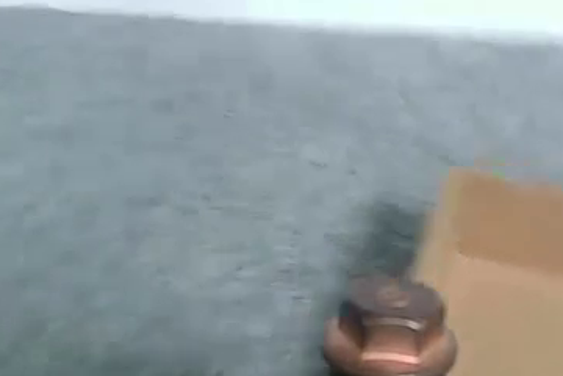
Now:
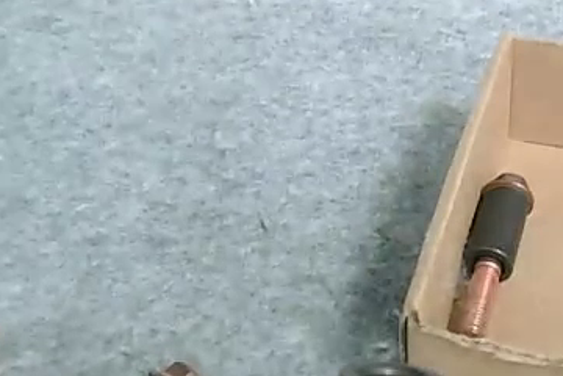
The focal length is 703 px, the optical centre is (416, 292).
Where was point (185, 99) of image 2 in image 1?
[106, 196]
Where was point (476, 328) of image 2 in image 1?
out of view
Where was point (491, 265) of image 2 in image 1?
out of view
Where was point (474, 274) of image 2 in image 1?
out of view
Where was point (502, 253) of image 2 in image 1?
out of view
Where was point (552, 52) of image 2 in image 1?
[503, 190]
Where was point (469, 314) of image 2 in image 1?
out of view
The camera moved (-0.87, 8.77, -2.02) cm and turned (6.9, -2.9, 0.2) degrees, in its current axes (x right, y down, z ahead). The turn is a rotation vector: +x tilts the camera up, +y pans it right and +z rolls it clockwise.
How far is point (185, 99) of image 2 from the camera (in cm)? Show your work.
Match in image 1: (106, 196)
Lens distortion: small
With the camera's turn undone = (106, 196) rotated by (-6.9, 2.9, -0.2) degrees = (150, 283)
Disparity in y = 283 - 99 = 184 px
Pixels from centre = 283 - 292 = -9 px
Depth = (focal length × move down - pixels from centre × move ahead) / disparity = (703 × 8.77 - (-9) × (-2.02)) / 184 = (6165.31 - 18.18) / 184 = 6147.13 / 184 = 33.4 cm
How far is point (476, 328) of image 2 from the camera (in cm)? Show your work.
Match in image 1: out of view, so can't triangulate
Estimated depth ≈ 23.1 cm
